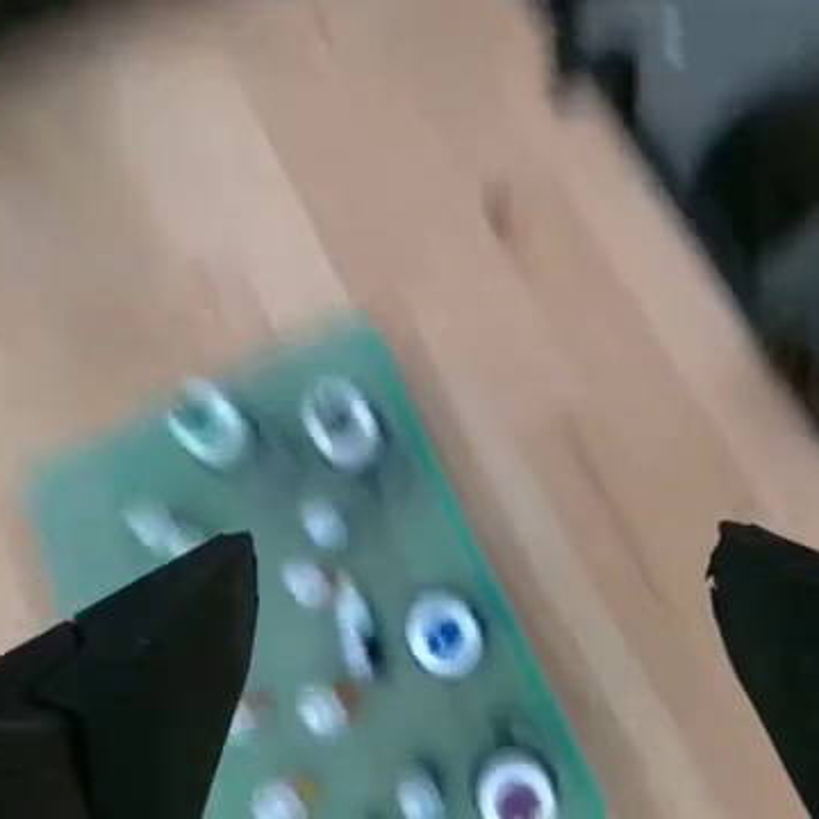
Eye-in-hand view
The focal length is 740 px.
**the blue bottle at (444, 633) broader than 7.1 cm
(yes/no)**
no

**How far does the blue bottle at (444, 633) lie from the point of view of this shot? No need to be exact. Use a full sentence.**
Along the camera's viewing axis, the blue bottle at (444, 633) is 37 cm out.

